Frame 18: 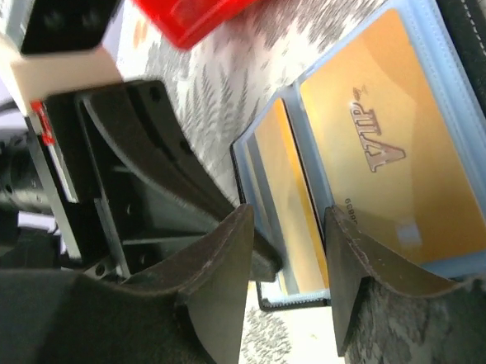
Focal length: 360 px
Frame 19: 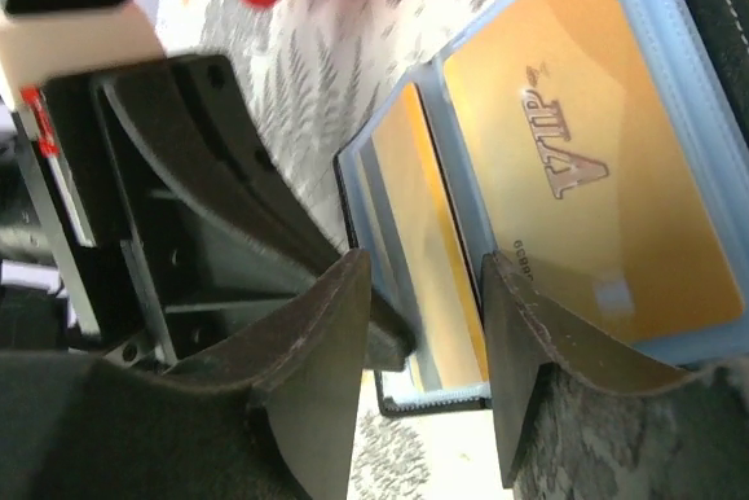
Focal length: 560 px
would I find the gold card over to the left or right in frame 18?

right

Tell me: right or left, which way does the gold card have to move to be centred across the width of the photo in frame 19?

left

